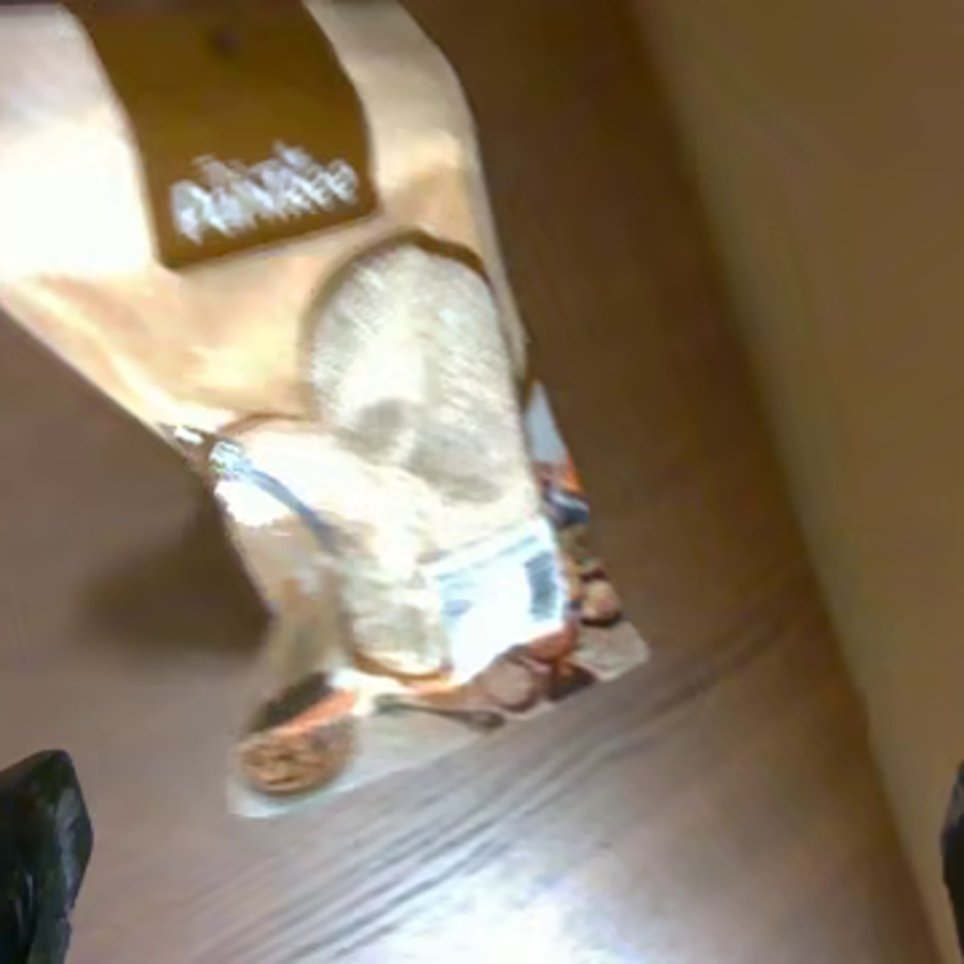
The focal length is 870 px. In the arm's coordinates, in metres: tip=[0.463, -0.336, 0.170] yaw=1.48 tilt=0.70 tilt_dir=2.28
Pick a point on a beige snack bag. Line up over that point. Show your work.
Beige snack bag: at (352, 403)
Where the gripper would land: (209, 630)
Error right in the picture ≈ 0.032 m
Error up in the picture ≈ 0.064 m
Picture right, in the arm's axes = (cos(yaw), sin(yaw)) = (cos(1.48), sin(1.48)) = (0.091, 0.996)
Picture up, in the arm's axes = (-sin(yaw), cos(yaw)) = (-0.996, 0.091)
Move = error right · picture right + error up · picture up = 0.032 · (0.091, 0.996) + 0.064 · (-0.996, 0.091) = (-0.061, 0.038) m
New position = tip + move = (0.463, -0.336) + (-0.061, 0.038) = (0.402, -0.298) m
Distance to move = √((-0.061)² + 0.038²) = 0.072 m
Lined up before the move (within 0.02 m)? 0.072 ≥ 0.02, so no
